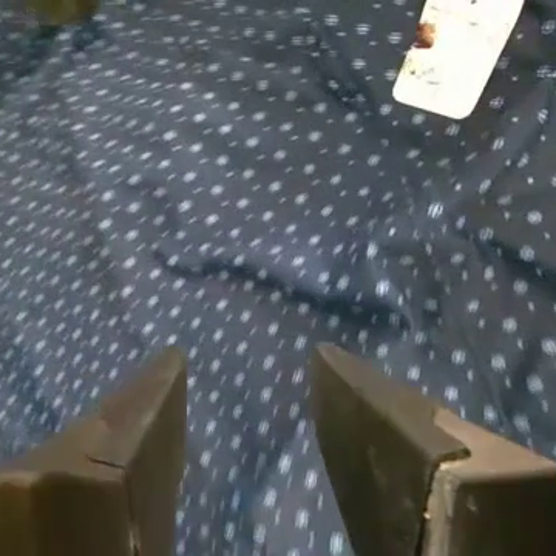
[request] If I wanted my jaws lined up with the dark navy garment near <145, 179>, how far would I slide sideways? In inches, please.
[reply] Something like 1.8 in left.
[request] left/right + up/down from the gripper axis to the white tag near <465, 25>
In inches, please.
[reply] Shift 3.8 in right and 3.2 in up.
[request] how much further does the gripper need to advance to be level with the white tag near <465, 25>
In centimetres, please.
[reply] Approx. 13.5 cm.
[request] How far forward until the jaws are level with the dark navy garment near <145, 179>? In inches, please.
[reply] 7.7 in in the pointing direction.
